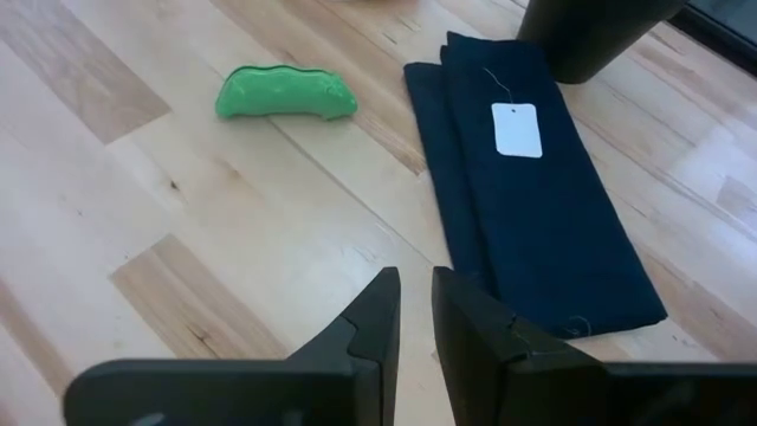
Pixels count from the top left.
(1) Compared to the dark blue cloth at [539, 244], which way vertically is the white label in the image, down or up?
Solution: up
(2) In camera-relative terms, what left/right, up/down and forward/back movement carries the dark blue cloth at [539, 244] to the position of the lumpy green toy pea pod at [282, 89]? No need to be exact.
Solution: left: 168 mm; up: 101 mm; forward: 0 mm
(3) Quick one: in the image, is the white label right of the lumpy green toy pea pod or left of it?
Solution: right
